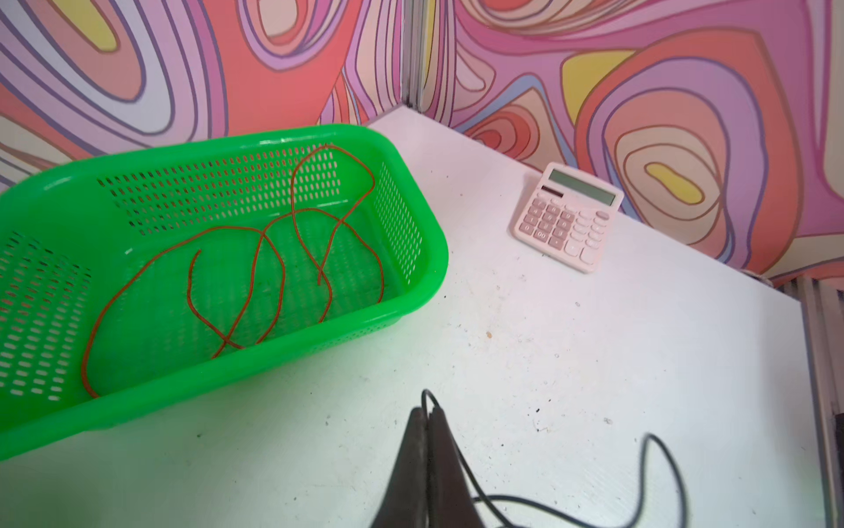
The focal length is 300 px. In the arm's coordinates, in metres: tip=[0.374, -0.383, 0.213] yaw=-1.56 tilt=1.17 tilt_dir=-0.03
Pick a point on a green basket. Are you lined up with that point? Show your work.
Green basket: pixel (92, 217)
Going straight down, the gripper lands at: (401, 490)
Offset right in the picture: about -0.335 m
Offset up in the picture: about 0.216 m
Picture right, in the arm's axes = (cos(yaw), sin(yaw)) = (cos(-1.56), sin(-1.56)) = (0.011, -1.000)
Picture up, in the arm's axes = (-sin(yaw), cos(yaw)) = (1.000, 0.011)
Move = offset right * picture right + offset up * picture up = -0.335 * (0.011, -1.000) + 0.216 * (1.000, 0.011) = (0.212, 0.337) m
Goal = tip + move = (0.374, -0.383) + (0.212, 0.337) = (0.586, -0.046) m
Length of the move = sqrt(0.212^2 + 0.337^2) = 0.398 m
Lined up (within 0.02 m)? 0.398 >= 0.02, so no
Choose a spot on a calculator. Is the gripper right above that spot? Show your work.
Calculator: pixel (564, 222)
Going straight down, the gripper lands at: (401, 490)
Offset right in the picture: about 0.221 m
Offset up in the picture: about 0.287 m
Picture right, in the arm's axes = (cos(yaw), sin(yaw)) = (cos(-1.56), sin(-1.56)) = (0.011, -1.000)
Picture up, in the arm's axes = (-sin(yaw), cos(yaw)) = (1.000, 0.011)
Move = offset right * picture right + offset up * picture up = 0.221 * (0.011, -1.000) + 0.287 * (1.000, 0.011) = (0.289, -0.218) m
Goal = tip + move = (0.374, -0.383) + (0.289, -0.218) = (0.663, -0.601) m
Length of the move = sqrt(0.289^2 + (-0.218)^2) = 0.362 m
Lined up (within 0.02 m)? 0.362 >= 0.02, so no
